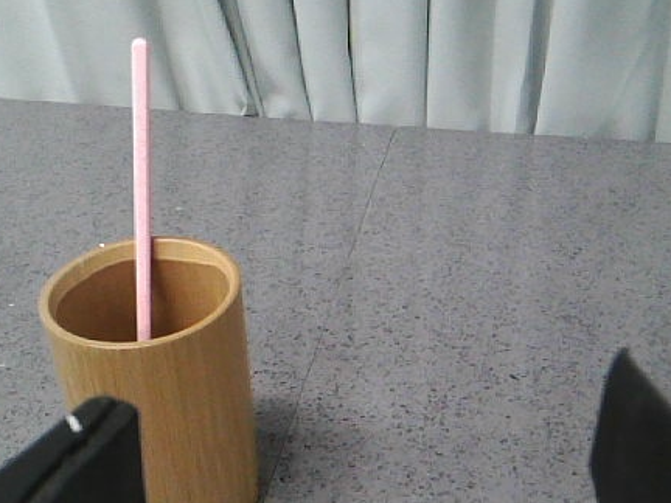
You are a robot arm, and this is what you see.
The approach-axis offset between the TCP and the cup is 168 mm.
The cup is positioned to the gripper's left.
